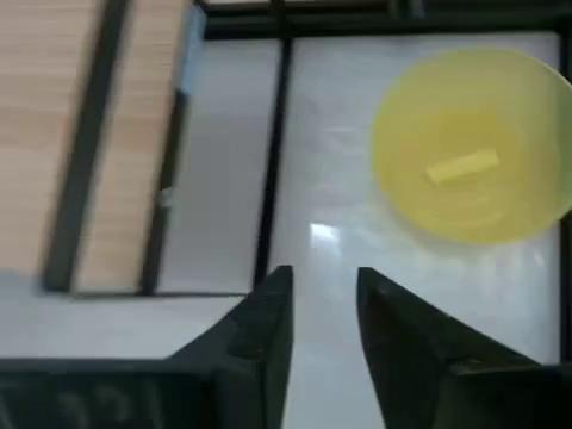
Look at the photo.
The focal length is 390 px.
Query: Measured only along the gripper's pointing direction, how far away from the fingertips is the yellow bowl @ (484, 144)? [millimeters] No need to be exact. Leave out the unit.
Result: 172
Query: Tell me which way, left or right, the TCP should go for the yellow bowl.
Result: right
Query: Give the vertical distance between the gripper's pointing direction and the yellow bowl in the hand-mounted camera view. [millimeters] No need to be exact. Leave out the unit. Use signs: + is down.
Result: -9
